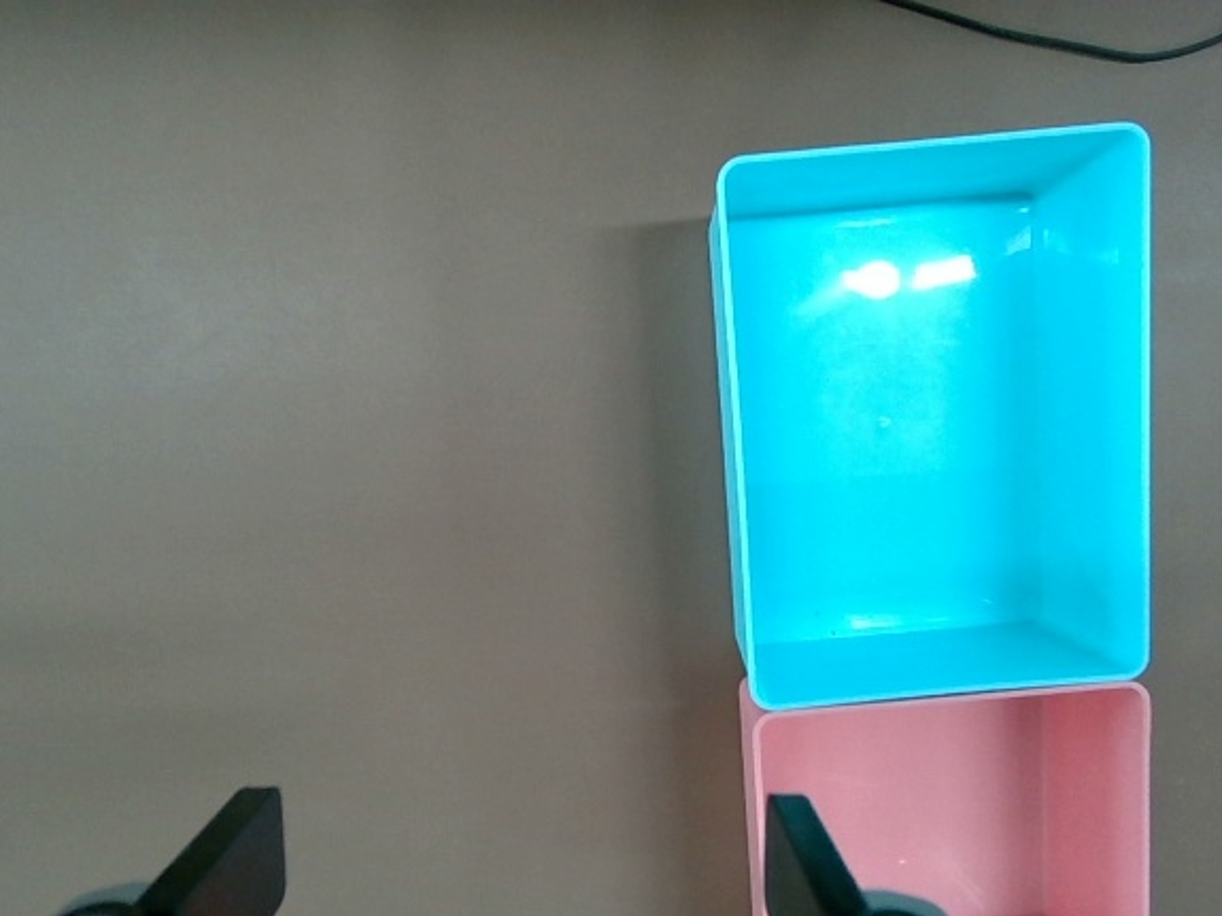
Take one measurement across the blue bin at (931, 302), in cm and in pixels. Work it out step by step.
Real size ≈ 32.3 cm
Edge pixels: (926, 141), (962, 692)
Size in pixels = √((962 - 926)² + (692 - 141)²) = 552 px
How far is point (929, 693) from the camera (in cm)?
49.5
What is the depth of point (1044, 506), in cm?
57.1
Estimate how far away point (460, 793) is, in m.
0.60
